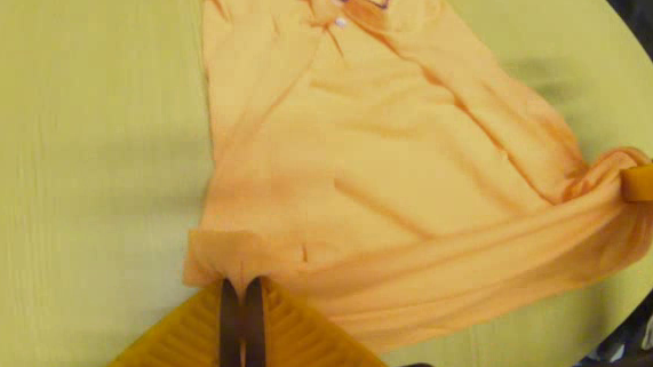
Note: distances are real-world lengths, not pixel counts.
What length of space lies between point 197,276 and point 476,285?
171 mm

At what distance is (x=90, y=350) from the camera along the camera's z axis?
15.5 cm

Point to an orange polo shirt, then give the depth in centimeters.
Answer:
(372, 149), 23.7 centimeters

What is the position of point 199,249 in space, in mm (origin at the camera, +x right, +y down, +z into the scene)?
(-67, 43, 189)

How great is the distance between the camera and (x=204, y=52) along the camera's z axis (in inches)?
9.19

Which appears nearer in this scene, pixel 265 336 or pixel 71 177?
pixel 265 336

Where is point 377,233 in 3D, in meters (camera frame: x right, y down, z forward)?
(0.032, 0.035, 0.219)

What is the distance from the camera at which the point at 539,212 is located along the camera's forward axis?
25.3cm

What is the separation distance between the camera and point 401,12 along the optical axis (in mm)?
284

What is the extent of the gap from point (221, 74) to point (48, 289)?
0.633ft

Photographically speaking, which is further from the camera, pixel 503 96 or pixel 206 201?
pixel 503 96

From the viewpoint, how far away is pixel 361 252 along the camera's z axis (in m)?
0.210

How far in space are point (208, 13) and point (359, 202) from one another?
19.8cm

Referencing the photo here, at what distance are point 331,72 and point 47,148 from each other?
0.673 feet

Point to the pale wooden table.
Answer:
(17, 160)

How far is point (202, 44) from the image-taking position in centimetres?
23.5

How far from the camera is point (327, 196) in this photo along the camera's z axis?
0.719 feet

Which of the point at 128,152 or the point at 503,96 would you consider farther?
the point at 503,96

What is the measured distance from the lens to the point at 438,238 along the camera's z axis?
22.5 centimetres
